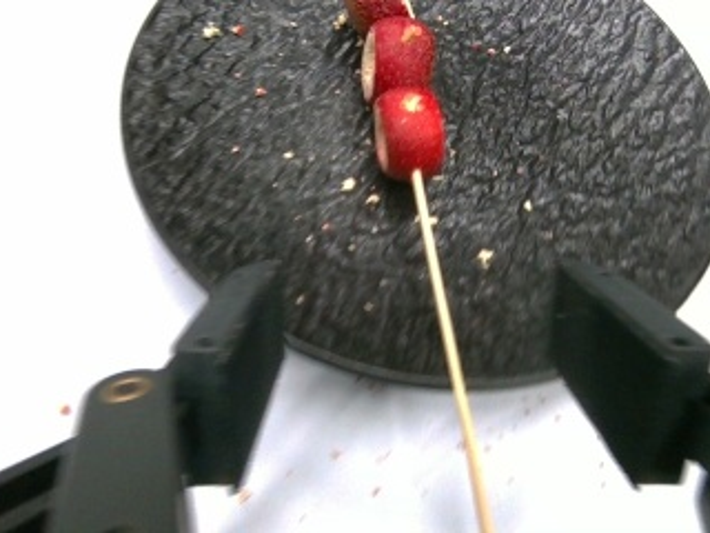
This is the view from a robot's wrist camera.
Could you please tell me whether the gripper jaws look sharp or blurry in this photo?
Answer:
The gripper jaws look blurry and out of focus.
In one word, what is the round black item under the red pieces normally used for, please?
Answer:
Serving
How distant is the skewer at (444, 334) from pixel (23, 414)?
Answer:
Approx. 12cm
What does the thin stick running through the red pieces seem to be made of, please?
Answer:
It seems to be made of wood or bamboo.
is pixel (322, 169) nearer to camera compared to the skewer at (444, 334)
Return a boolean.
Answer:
False
